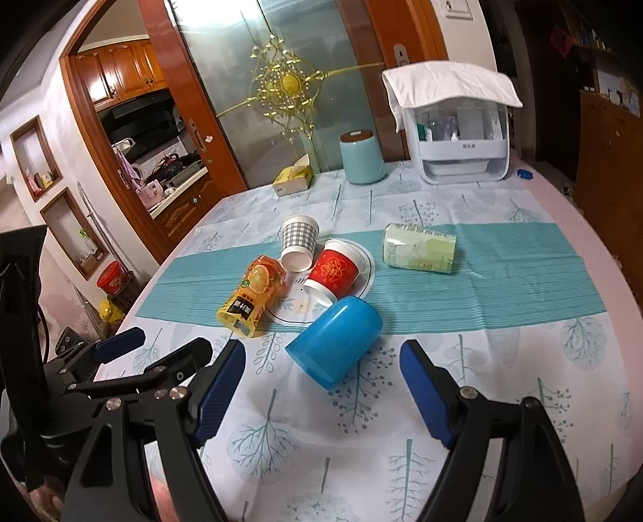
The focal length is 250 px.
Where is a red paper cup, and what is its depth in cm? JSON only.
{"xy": [340, 263], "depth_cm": 33.2}
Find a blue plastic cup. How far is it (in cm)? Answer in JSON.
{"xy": [333, 343], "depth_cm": 25.2}
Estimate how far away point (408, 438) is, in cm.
19.8
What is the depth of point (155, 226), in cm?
121.5
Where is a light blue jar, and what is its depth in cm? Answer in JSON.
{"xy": [360, 151], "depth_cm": 54.9}
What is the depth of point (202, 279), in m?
0.517
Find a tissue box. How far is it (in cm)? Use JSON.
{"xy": [295, 178], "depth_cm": 66.7}
